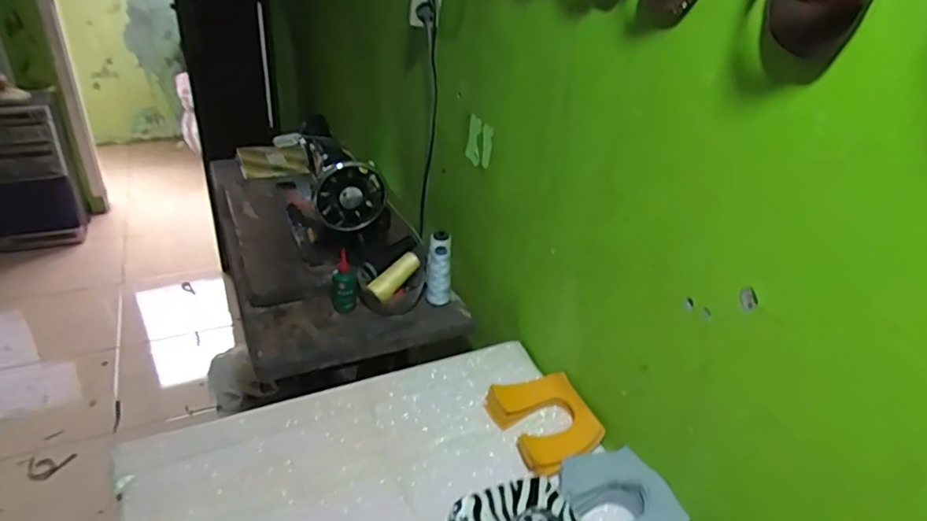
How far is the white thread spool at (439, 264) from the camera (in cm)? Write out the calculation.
Opposite edges: (438, 231), (438, 306)
Physical size ≈ 14.2 cm
Size in pixels = 306 - 231 = 75 px
Focal length ≈ 570 px
Depth = focal length * physical size / size in pixels = 570 * 14.2 / 75 = 107.9 cm
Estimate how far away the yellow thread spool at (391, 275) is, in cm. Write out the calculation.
Opposite edges: (374, 295), (416, 254)
Physical size ≈ 10.9 cm
Size in pixels = sqrt((416 - 374)^2 + (295 - 254)^2) = 59 px
Depth = focal length * physical size / size in pixels = 570 * 10.9 / 59 = 105.3 cm
